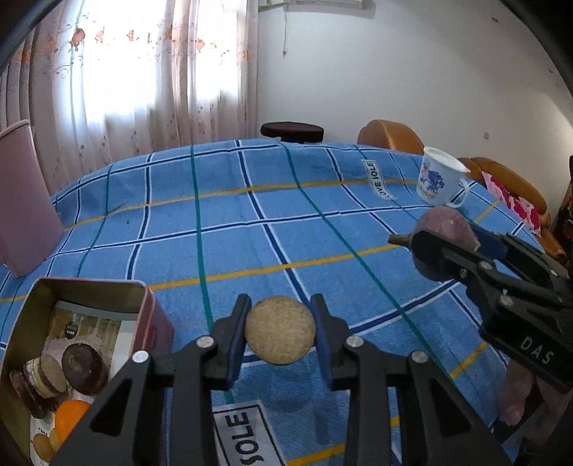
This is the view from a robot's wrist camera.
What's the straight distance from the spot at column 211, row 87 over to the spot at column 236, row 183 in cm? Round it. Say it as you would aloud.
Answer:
one hundred sixty-three centimetres
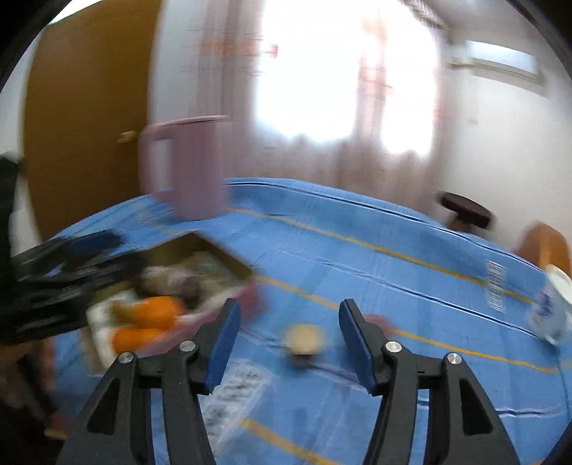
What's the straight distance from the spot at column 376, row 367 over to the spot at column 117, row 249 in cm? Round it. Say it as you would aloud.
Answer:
forty-three centimetres
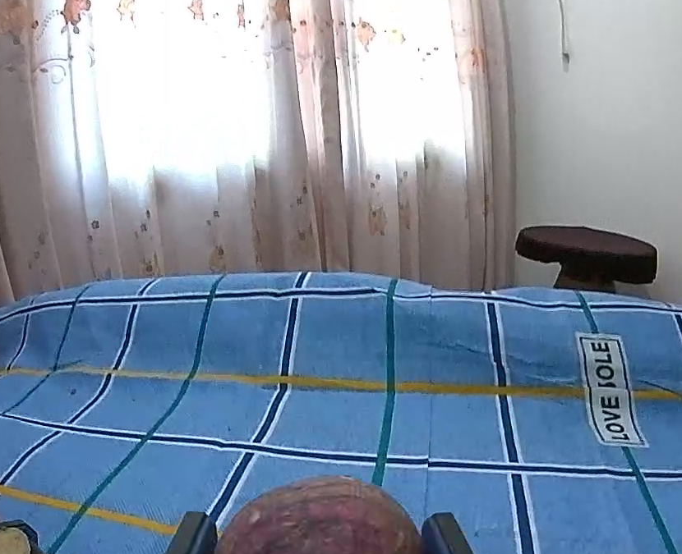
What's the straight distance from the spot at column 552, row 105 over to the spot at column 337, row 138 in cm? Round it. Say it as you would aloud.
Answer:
one hundred thirty-two centimetres
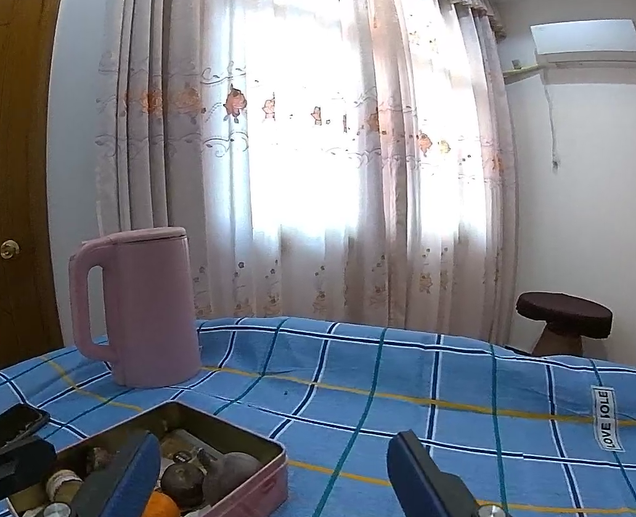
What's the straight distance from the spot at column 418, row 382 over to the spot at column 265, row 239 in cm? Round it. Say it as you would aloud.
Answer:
ninety-two centimetres
